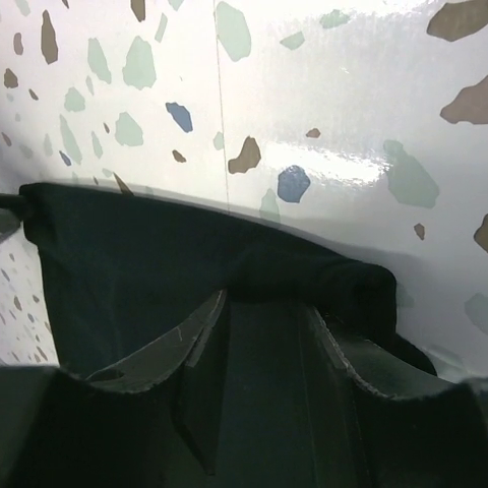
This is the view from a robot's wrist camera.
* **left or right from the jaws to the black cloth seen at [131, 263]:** left
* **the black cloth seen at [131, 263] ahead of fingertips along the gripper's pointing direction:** 4.4 cm
